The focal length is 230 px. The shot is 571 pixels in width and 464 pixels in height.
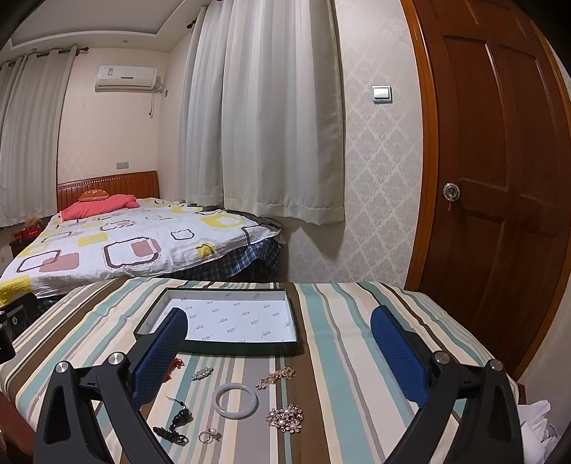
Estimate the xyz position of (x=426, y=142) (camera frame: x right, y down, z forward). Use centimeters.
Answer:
(55.1, -36.0, 71.7)

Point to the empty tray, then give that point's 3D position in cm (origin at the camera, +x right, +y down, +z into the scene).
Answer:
[224,320], at (-13.9, 20.2, 48.3)

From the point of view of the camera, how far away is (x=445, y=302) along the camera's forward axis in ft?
2.458

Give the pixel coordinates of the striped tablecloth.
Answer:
(343, 364)

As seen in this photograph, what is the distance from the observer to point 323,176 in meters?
0.960

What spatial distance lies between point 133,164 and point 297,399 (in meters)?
3.045

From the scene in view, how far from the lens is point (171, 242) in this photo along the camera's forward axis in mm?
947

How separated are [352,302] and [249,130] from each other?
1.041 m

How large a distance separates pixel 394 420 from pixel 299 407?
0.153 metres

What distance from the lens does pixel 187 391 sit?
0.892 ft

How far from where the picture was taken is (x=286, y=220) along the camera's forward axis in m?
1.251

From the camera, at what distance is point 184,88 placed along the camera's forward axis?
158.9 cm

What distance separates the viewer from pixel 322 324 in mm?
479

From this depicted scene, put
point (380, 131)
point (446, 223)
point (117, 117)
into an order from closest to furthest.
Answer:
point (446, 223), point (380, 131), point (117, 117)

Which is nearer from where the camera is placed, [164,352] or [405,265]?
[164,352]

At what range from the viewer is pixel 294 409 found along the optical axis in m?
0.260

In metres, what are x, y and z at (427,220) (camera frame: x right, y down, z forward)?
(0.564, -0.054, 0.772)

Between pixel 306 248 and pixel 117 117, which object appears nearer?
pixel 306 248

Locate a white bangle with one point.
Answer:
[236, 399]

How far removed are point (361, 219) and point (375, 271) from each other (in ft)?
0.797
